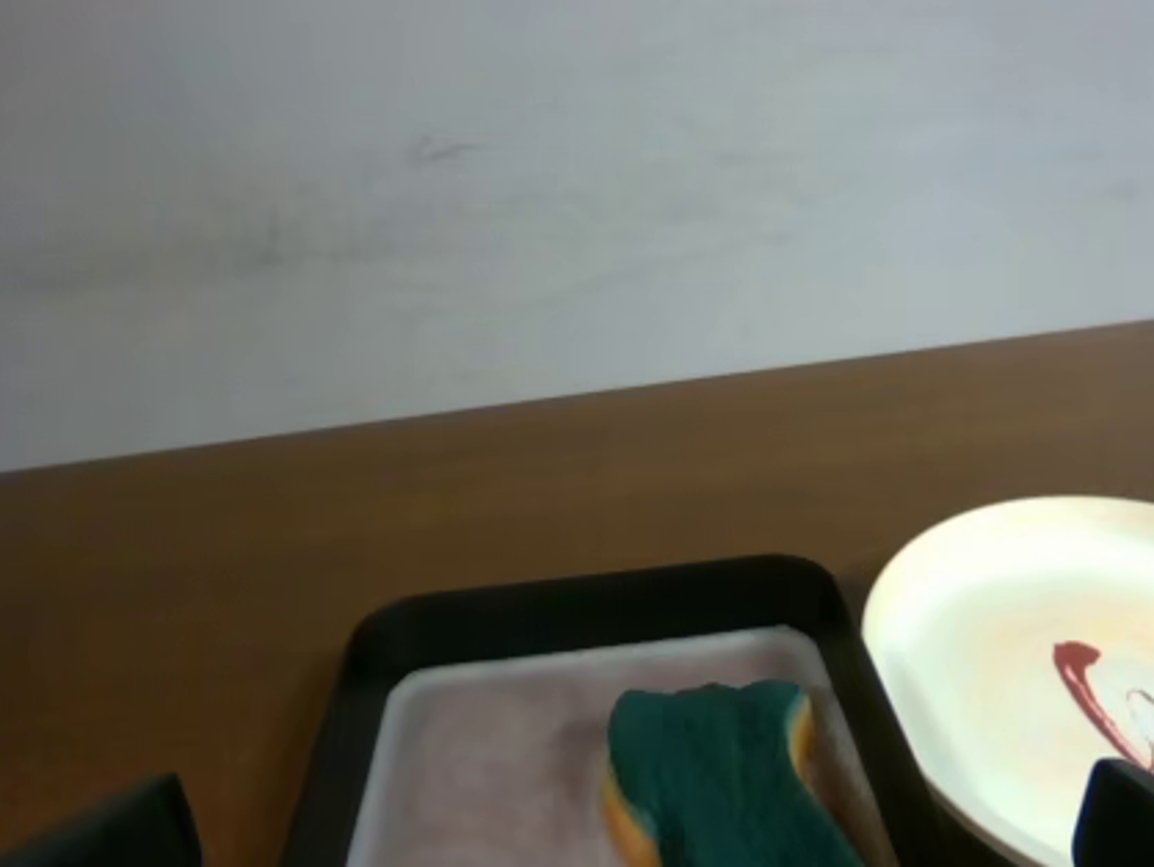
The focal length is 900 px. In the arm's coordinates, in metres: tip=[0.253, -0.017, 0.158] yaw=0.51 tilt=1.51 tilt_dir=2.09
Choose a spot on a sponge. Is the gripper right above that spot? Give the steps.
Sponge: pixel (741, 860)
Going straight down, the gripper lands: below the image
Gap right in the image ~ 0.016 m
Gap up in the image ~ 0.101 m
Image right, in the arm's axes = (cos(yaw), sin(yaw)) = (cos(0.51), sin(0.51)) = (0.873, 0.488)
Image up, in the arm's axes = (-sin(yaw), cos(yaw)) = (-0.488, 0.873)
Move = gap right * image right + gap up * image up = 0.016 * (0.873, 0.488) + 0.101 * (-0.488, 0.873) = (-0.035, 0.096) m
Target = tip + move = (0.253, -0.017) + (-0.035, 0.096) = (0.218, 0.079) m
Distance to move = sqrt((-0.035)**2 + 0.096**2) = 0.102 m
Lined up (within 0.02 m)? 0.102 >= 0.02, so no
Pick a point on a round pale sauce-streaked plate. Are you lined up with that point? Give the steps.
Round pale sauce-streaked plate: pixel (1091, 625)
Going straight down, the gripper lands: below the image
Gap right in the image ~ 0.160 m
Gap up in the image ~ 0.211 m
Image right, in the arm's axes = (cos(yaw), sin(yaw)) = (cos(0.51), sin(0.51)) = (0.873, 0.488)
Image up, in the arm's axes = (-sin(yaw), cos(yaw)) = (-0.488, 0.873)
Move = gap right * image right + gap up * image up = 0.160 * (0.873, 0.488) + 0.211 * (-0.488, 0.873) = (0.037, 0.262) m
Target = tip + move = (0.253, -0.017) + (0.037, 0.262) = (0.290, 0.245) m
Distance to move = sqrt(0.037**2 + 0.262**2) = 0.265 m
Lined up (within 0.02 m)? 0.265 >= 0.02, so no
